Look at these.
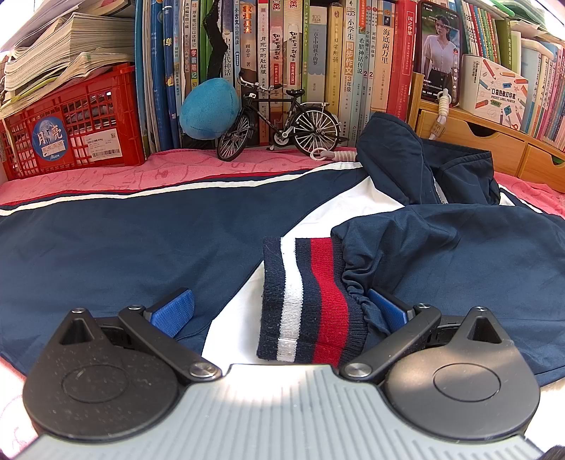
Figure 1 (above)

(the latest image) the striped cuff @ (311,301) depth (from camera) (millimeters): 112
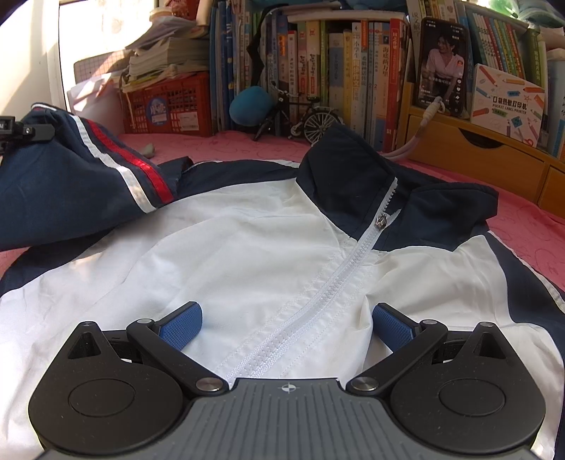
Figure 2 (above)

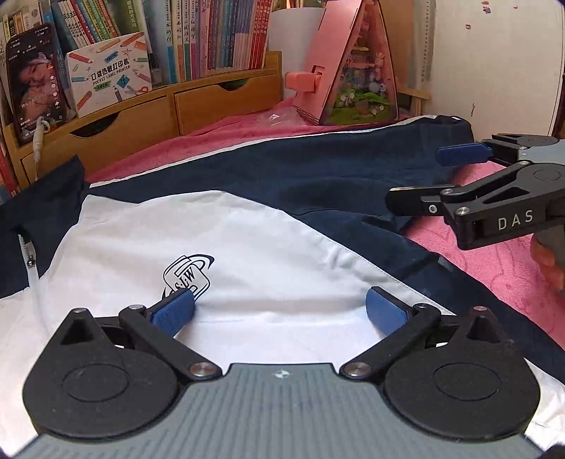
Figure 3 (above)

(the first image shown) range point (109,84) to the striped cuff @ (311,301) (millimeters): 331
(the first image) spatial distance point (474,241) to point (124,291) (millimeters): 248
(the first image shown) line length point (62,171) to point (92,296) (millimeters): 310
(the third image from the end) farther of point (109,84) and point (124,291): point (109,84)
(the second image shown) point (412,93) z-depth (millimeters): 308
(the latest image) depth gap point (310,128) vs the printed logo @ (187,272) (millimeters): 225
